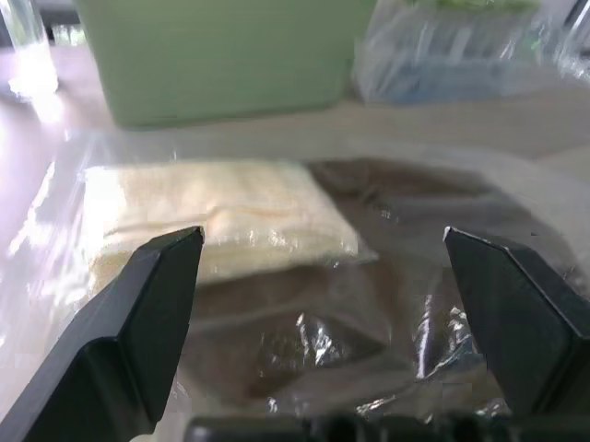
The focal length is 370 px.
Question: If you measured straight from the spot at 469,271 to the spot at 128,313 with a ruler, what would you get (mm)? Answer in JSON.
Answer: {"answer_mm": 79}

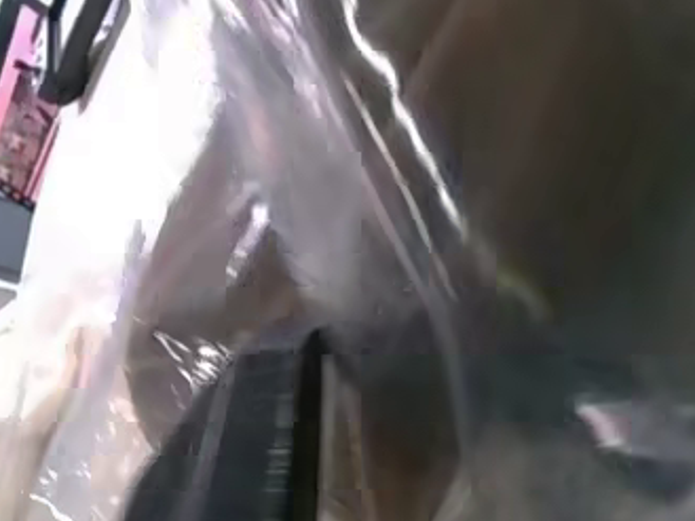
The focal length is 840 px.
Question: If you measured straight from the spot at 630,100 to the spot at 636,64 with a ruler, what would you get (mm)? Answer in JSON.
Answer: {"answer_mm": 5}

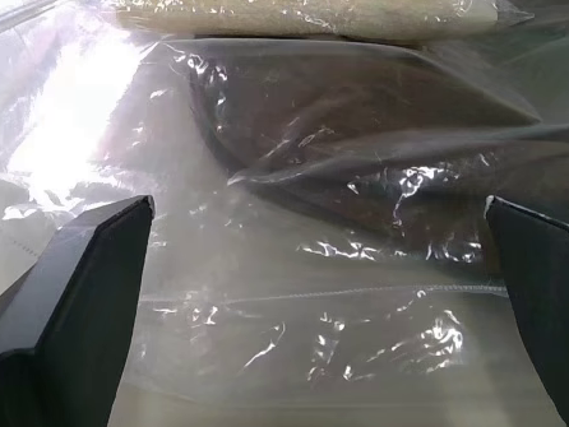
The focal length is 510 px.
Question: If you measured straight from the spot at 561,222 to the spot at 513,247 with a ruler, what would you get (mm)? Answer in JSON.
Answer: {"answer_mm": 14}

